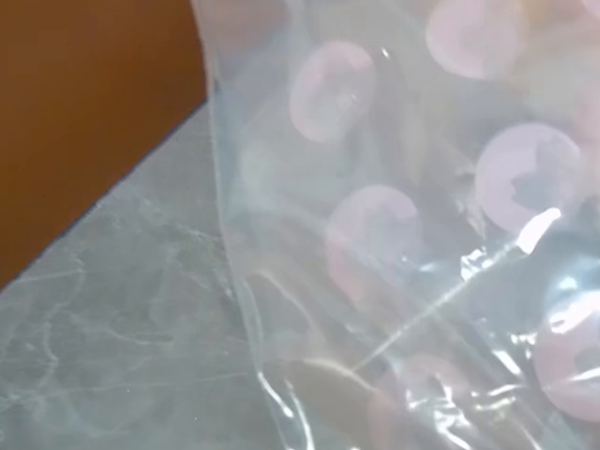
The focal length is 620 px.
The depth of the spot at (324,240) is 15.4cm.
The estimated depth of the spot at (202,376) from the camera is 24.2cm.
In terms of distance to the camera, between the spot at (522,217) and the spot at (240,114) the larger belongs to the spot at (240,114).
The photo places the spot at (259,14) at a depth of 17.8cm.
From the lens, the spot at (579,234) is about 13.1cm away.
In this image, the depth of the spot at (94,308) is roughly 27.7cm.
